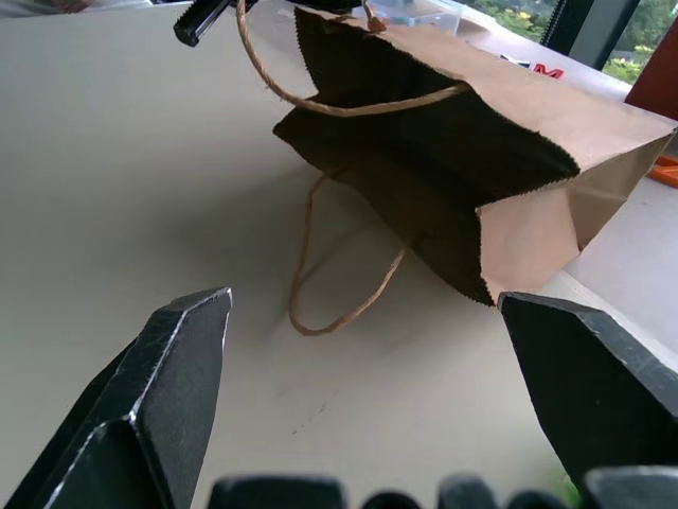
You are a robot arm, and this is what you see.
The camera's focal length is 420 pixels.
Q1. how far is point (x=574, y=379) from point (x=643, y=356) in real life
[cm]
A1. 1.3 centimetres

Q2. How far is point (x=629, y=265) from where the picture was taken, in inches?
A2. 11.5 inches

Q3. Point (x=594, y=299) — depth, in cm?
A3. 26.3 centimetres

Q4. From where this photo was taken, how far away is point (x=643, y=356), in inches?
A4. 2.6 inches

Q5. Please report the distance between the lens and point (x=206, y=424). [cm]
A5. 8.1 centimetres

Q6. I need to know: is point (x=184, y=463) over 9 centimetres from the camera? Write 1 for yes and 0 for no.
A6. 0

